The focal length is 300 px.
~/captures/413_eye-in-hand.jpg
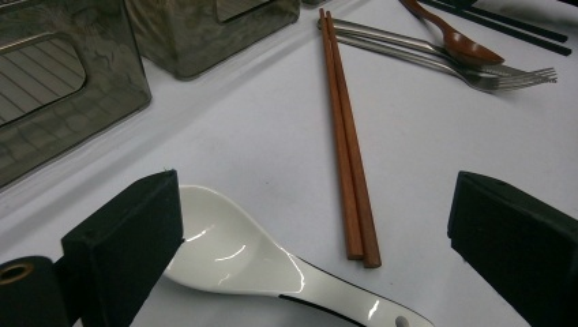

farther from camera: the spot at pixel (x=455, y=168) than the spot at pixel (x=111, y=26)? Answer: yes
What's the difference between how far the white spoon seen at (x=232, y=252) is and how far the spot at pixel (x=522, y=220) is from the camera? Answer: 6.4cm
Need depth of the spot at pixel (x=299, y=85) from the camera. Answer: 22.9cm
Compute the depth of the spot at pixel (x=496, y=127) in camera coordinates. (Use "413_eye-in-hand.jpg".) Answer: 22.6cm
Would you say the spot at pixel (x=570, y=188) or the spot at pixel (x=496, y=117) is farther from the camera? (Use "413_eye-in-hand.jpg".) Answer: the spot at pixel (x=496, y=117)
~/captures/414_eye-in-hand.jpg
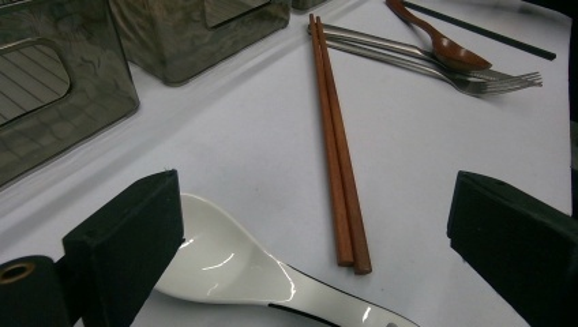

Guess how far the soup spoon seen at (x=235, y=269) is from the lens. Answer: 12.7cm
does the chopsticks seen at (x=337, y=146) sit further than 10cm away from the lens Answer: yes
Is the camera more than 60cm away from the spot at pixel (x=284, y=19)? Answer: no
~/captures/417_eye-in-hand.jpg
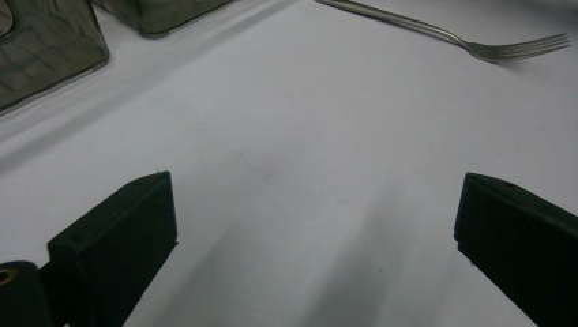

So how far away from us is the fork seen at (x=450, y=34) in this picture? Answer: 23.9cm
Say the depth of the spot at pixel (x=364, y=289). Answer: 11.6cm
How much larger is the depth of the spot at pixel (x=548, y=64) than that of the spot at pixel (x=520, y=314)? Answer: 12.5cm
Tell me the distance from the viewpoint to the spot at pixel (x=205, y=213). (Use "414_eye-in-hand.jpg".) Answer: 13.7cm
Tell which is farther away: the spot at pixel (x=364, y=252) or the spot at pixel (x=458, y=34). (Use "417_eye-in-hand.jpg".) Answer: the spot at pixel (x=458, y=34)
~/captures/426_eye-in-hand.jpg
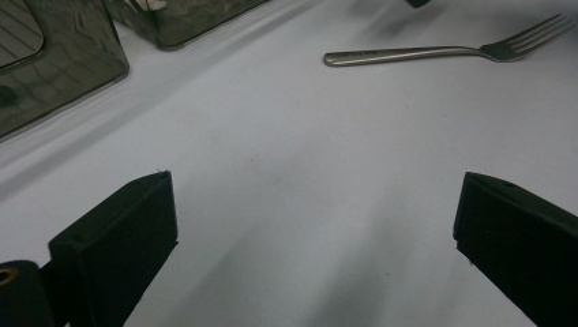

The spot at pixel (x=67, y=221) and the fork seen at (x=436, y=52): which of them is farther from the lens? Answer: the fork seen at (x=436, y=52)
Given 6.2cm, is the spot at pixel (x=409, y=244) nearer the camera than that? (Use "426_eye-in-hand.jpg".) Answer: no
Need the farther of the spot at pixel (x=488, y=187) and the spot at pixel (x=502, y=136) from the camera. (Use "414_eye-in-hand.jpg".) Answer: the spot at pixel (x=502, y=136)
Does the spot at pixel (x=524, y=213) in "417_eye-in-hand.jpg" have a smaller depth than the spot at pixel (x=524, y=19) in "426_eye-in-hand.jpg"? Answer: yes
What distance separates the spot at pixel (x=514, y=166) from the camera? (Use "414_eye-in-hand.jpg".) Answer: 20.7cm
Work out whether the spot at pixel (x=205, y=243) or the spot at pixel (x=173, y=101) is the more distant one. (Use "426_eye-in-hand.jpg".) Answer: the spot at pixel (x=173, y=101)
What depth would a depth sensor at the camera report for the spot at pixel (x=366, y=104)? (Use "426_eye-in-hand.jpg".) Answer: 18.5cm
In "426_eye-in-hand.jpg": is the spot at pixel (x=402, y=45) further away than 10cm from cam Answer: yes
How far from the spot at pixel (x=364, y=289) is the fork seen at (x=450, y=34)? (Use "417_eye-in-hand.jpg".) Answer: 22.2cm
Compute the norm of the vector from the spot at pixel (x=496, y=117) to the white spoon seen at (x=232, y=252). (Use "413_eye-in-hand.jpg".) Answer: 22.9cm
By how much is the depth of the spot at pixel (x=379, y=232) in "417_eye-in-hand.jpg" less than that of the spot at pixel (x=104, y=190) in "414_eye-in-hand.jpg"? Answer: 2.2cm
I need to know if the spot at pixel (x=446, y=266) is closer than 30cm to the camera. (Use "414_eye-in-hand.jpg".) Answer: yes
